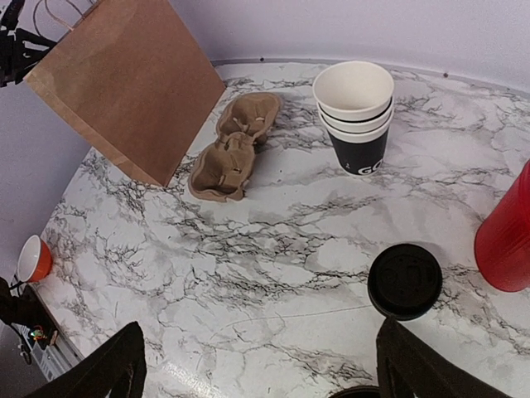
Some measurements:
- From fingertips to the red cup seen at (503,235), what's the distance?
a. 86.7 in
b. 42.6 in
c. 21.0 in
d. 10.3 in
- d
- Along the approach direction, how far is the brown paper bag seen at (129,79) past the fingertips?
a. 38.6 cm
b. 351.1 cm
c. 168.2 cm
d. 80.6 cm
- a
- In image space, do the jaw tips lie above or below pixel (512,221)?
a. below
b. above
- a
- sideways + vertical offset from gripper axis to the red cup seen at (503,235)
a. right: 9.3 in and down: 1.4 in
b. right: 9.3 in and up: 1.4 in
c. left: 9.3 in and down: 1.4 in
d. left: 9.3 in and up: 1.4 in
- a
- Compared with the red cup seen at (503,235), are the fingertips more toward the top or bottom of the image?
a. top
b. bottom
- b
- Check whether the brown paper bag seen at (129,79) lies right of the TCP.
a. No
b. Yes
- a
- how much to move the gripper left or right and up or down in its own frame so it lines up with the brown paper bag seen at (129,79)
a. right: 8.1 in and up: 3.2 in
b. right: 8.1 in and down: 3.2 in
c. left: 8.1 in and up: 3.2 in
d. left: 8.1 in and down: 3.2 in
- c
